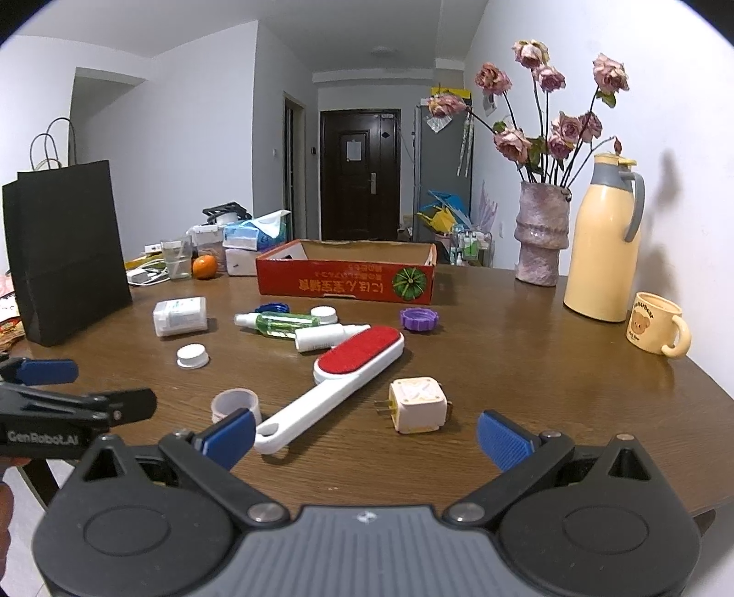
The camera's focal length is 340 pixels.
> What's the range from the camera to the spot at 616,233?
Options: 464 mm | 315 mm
464 mm
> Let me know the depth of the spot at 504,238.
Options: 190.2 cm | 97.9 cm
190.2 cm
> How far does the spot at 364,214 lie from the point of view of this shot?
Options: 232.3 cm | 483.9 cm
483.9 cm
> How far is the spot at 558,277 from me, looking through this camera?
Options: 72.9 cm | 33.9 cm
72.9 cm
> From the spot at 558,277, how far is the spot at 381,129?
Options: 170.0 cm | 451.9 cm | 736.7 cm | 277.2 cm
451.9 cm
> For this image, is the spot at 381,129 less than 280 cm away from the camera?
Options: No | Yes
No
